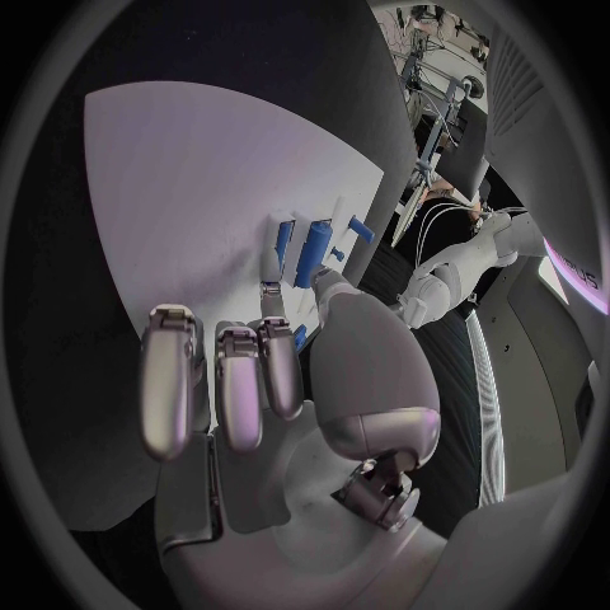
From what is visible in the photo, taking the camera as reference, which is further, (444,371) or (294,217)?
(444,371)

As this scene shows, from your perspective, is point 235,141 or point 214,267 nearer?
point 235,141

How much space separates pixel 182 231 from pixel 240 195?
0.042 m

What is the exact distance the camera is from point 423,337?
132.5 cm

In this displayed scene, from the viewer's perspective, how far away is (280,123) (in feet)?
0.297

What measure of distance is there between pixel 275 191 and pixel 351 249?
0.286 meters

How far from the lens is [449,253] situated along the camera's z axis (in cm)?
31.8

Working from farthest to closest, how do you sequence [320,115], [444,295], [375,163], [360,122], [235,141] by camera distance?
[444,295]
[375,163]
[360,122]
[320,115]
[235,141]

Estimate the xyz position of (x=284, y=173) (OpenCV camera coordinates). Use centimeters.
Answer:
(-1.3, -8.2, 11.8)

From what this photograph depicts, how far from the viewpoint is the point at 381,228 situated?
535 millimetres

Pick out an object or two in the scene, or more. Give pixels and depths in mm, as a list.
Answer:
- block [305,249]: 167 mm

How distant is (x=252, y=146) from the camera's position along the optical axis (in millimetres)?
87

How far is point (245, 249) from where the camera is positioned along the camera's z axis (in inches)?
5.20

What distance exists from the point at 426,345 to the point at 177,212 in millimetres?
1741

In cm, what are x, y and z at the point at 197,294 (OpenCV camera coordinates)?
(-7.6, -0.6, 11.4)

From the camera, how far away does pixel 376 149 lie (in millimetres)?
215

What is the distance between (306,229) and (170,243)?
0.375 ft

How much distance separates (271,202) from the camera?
0.413ft
